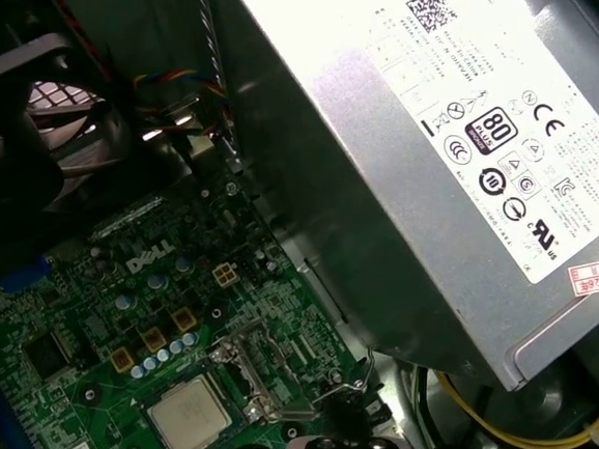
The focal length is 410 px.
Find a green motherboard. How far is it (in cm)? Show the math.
Position in the image: (172, 343)
Edges: (26, 429), (300, 277)
Span in the image = √((300 − 26)² + (429 − 277)²) = 313 px
True span ≈ 15.9 cm
Depth = focal length × true span ÷ span in the image = 410 × 15.9 ÷ 313 = 20.8 cm
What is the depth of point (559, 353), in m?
0.093
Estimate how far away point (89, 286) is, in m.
0.219
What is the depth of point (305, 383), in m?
0.223
